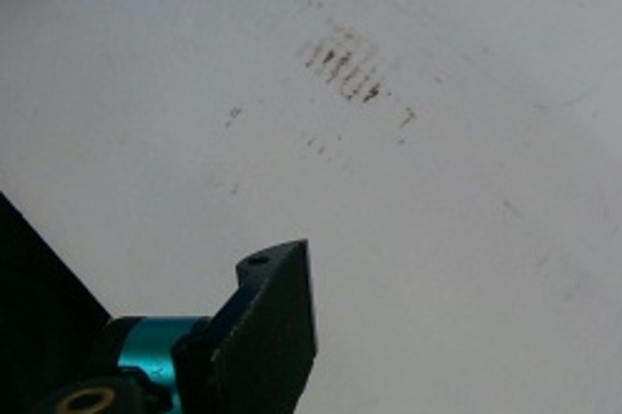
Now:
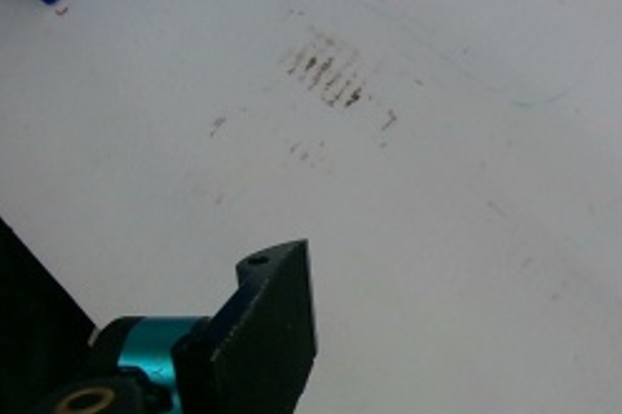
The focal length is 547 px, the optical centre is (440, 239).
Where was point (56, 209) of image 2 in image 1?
[67, 195]
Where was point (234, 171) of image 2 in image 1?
[250, 163]
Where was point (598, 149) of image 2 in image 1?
[613, 153]
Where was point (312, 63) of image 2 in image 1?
[330, 57]
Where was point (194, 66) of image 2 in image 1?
[209, 55]
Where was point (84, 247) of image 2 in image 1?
[95, 233]
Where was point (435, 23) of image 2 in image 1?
[454, 21]
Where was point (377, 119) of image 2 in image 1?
[395, 115]
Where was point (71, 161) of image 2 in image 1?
[82, 147]
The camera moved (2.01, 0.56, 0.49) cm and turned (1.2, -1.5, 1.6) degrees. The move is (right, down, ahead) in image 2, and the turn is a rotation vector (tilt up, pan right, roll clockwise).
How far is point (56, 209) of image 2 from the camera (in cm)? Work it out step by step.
In image 1: (67, 195)
Lens distortion: small
With the camera's turn undone = (67, 195) rotated by (-1.2, 1.5, -1.6) degrees = (87, 217)
Disparity in x = 87 - 56 = 31 px
Pixels from centre = 87 - 440 = -353 px
Depth = (focal length · move right - pixels from centre · move ahead) / disparity = (547 · 2.01 - (-353) · 0.49) / 31 = (1099.47 - (-172.97)) / 31 = 1272.44 / 31 = 41.0 cm
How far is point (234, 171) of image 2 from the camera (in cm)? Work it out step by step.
In image 1: (250, 163)
Lens distortion: small
With the camera's turn undone = (250, 163) rotated by (-1.2, 1.5, -1.6) degrees = (265, 180)
Disparity in x = 265 - 234 = 31 px
Pixels from centre = 265 - 440 = -175 px
Depth = (focal length · move right - pixels from centre · move ahead) / disparity = (547 · 2.01 - (-175) · 0.49) / 31 = (1099.47 - (-85.75)) / 31 = 1185.22 / 31 = 38.2 cm
